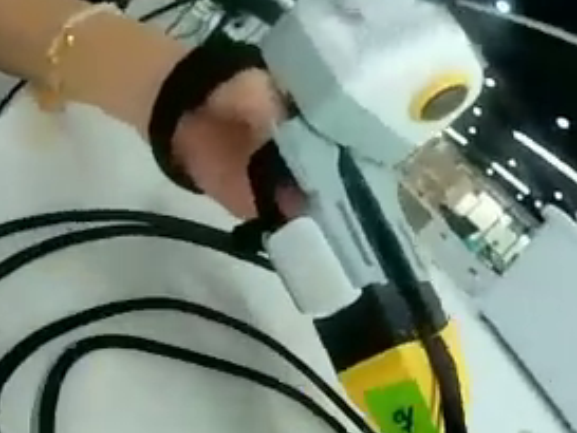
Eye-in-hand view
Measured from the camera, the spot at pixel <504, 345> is eighty centimetres away.
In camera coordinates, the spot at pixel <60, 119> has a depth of twenty-six centimetres.
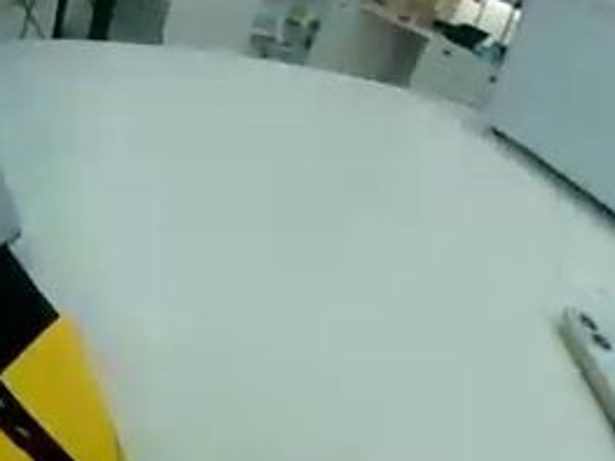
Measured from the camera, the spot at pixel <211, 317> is nineteen centimetres away.
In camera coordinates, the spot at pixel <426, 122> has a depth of sixty centimetres.
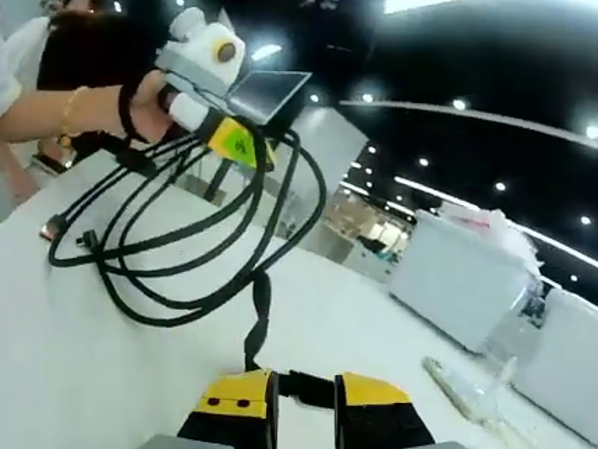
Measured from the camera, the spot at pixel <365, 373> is twenty-six centimetres away.
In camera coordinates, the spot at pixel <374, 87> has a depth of three hundred ninety centimetres.
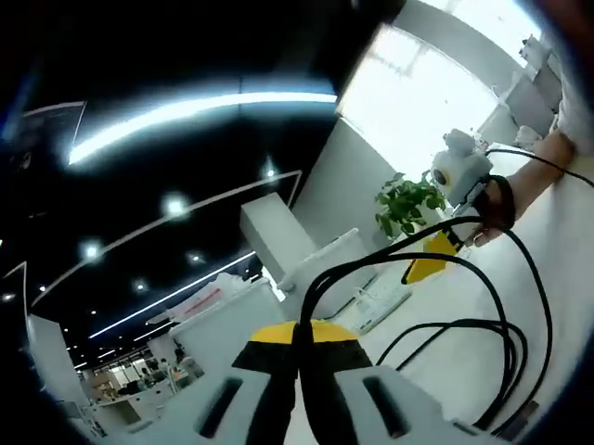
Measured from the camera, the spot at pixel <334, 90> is two hundred forty-five centimetres away.
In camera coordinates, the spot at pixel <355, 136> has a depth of two hundred sixty-nine centimetres.
